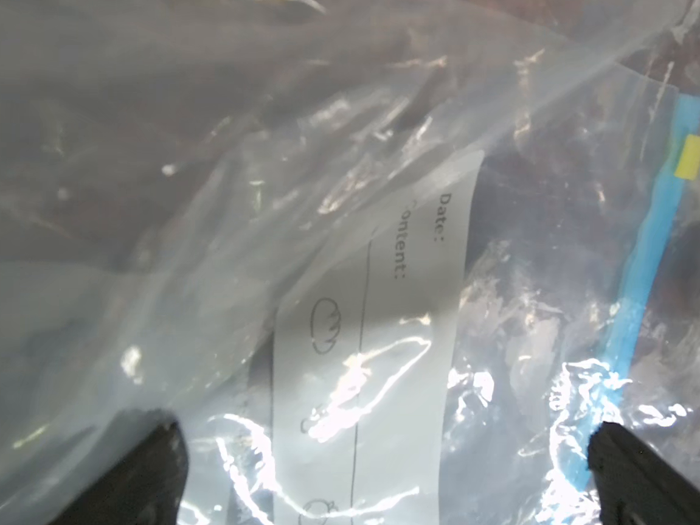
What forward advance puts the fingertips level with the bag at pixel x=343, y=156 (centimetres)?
Approx. 3.0 cm.
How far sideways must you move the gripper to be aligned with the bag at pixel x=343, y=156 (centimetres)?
Approximately 1.1 cm left.
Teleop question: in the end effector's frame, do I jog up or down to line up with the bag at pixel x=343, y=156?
The gripper should go up.
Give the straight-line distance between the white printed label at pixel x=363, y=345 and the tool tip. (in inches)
Looks like 1.0 in.
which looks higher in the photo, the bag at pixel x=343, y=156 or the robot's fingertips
The bag at pixel x=343, y=156 is higher in the photo.
